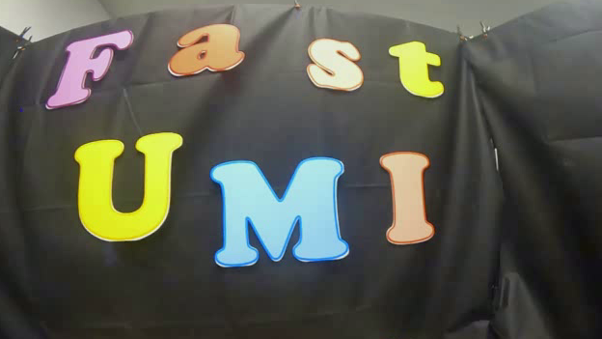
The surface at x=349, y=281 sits 79.3cm from the camera.
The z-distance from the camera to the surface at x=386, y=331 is 77.6cm.
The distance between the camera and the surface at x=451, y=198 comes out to 93.9cm.
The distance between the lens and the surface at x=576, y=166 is 62.3cm.
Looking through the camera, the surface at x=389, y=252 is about 84.4cm away.
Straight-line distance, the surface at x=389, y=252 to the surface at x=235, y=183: 49.0cm.
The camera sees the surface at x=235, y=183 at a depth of 78.9cm.
